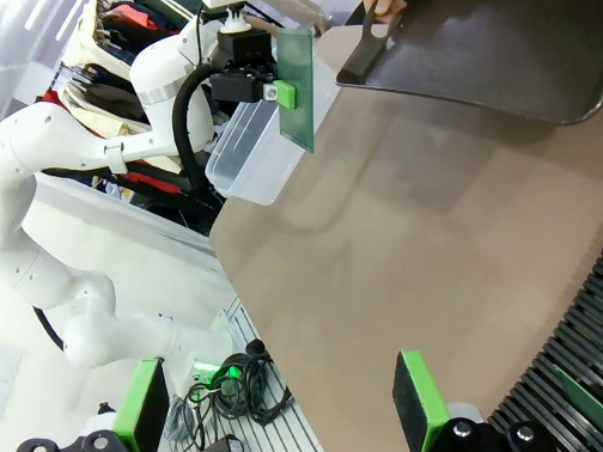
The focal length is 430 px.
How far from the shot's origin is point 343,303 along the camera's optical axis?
576 mm

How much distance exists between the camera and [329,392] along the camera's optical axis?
20.74 inches

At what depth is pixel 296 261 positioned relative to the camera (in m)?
0.710

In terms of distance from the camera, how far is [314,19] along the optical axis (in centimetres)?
301.2

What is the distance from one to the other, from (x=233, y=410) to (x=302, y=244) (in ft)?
1.367

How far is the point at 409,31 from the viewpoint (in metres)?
0.573

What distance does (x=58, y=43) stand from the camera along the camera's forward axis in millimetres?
4860

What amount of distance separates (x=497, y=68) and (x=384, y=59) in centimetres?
21.1

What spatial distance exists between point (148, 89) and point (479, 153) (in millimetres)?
438

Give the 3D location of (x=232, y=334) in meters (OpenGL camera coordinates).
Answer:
(-0.168, -0.266, -1.033)

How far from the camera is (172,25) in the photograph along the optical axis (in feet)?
5.394

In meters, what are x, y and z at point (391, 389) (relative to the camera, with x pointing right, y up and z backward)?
(0.103, -0.182, -0.454)

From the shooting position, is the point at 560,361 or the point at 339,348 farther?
the point at 339,348

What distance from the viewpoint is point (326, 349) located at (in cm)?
56.8

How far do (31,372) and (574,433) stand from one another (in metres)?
2.390

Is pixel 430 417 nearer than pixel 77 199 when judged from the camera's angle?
Yes

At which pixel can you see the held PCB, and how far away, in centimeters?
(300, 60), 41.9 centimeters

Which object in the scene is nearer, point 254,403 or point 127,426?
point 127,426
